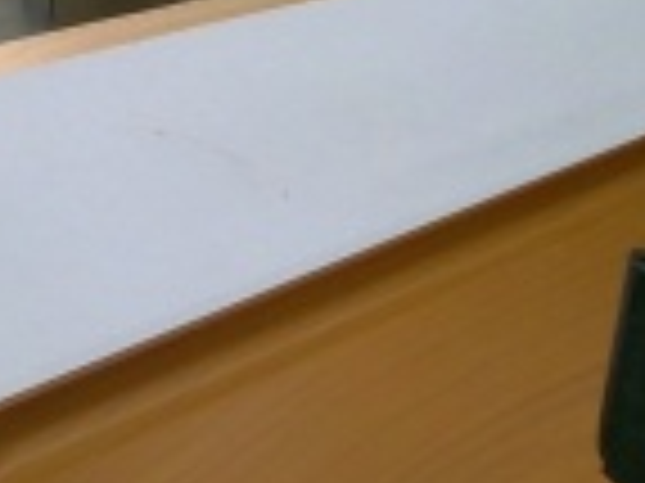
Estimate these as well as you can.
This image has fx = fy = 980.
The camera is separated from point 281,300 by 275 mm.
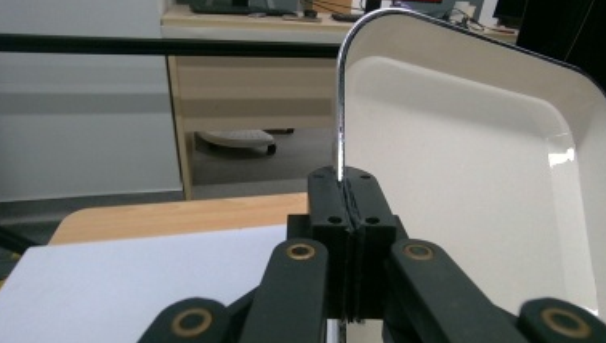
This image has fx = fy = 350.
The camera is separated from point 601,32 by 1052 mm.
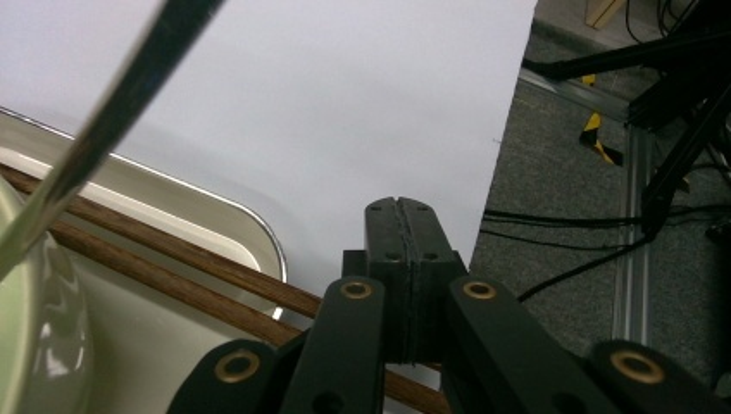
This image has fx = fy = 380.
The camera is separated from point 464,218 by 161 mm.
